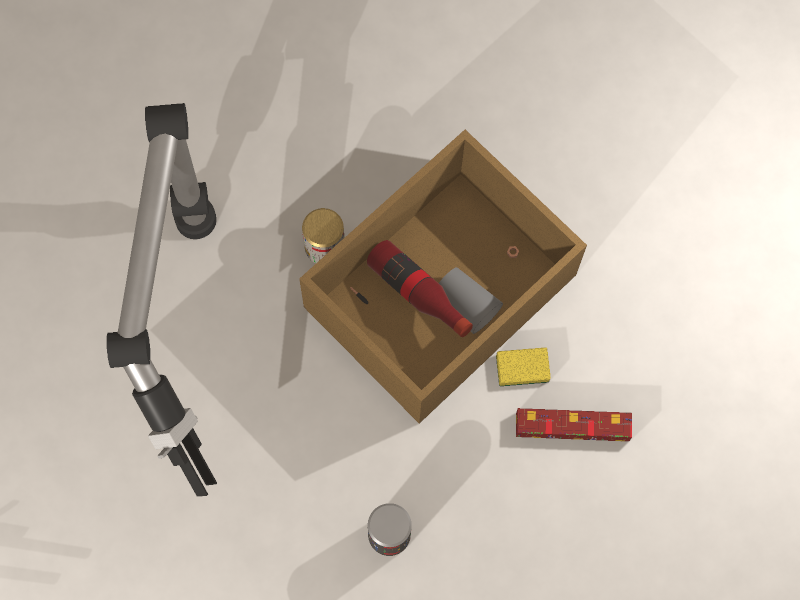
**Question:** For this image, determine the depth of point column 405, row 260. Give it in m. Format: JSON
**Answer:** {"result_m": 2.95}

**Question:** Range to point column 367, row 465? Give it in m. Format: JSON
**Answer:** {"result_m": 2.91}

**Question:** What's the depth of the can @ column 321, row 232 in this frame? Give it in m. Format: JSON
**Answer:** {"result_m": 2.92}

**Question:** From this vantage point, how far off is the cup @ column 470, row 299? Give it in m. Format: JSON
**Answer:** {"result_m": 2.92}

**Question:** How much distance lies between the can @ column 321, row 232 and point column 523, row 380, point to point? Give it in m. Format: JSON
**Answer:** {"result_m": 0.44}

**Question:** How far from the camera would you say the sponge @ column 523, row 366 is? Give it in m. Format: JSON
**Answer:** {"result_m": 2.94}

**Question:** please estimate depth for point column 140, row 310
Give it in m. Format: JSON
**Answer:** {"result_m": 2.63}

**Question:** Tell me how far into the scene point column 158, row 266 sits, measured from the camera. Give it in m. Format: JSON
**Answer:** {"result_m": 3.02}

